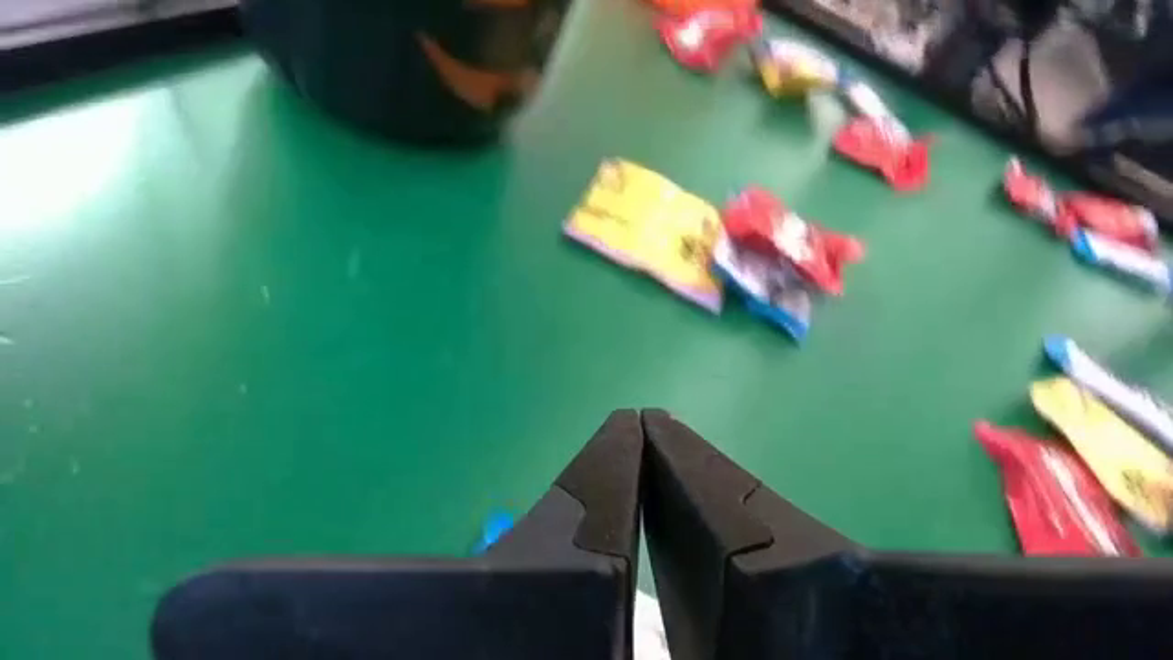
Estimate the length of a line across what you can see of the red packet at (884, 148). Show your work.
Actual span ≈ 7.3 cm
Edge pixels: (846, 124), (929, 176)
Span in pixels = √((929 - 846)² + (176 - 124)²) = 98 px
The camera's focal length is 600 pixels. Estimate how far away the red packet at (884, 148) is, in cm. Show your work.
Depth = focal length × actual span / span in pixels = 600 × 7.3 / 98 = 44.7 cm
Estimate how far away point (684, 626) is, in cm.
7.6
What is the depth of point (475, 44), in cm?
24.2
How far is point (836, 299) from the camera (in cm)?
32.4
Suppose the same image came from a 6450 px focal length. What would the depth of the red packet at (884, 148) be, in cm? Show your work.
Depth = focal length × actual span / span in pixels = 6450 × 7.3 / 98 = 480.5 cm
